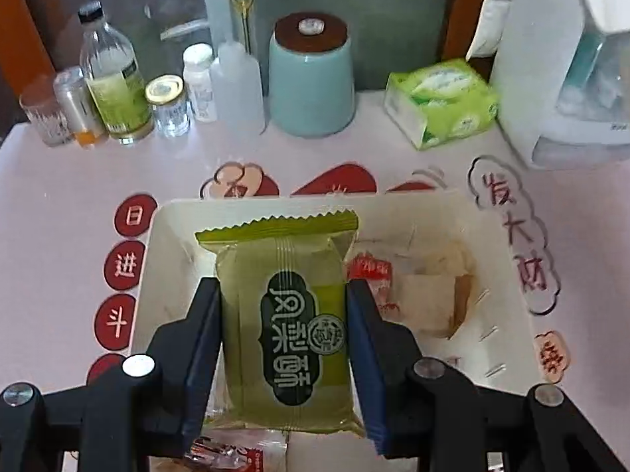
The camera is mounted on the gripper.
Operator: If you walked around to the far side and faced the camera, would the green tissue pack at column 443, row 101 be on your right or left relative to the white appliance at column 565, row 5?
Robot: Right
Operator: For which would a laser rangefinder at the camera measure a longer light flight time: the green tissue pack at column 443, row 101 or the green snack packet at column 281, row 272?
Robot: The green tissue pack
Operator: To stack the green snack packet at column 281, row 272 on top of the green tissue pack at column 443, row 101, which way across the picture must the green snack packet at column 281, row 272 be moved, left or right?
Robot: Right
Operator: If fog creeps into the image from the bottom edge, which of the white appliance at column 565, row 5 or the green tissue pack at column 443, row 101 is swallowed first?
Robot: The green tissue pack
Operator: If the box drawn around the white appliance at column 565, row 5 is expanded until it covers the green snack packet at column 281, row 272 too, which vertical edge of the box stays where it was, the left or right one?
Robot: Right
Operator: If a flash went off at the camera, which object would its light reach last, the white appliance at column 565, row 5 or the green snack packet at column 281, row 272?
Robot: The white appliance
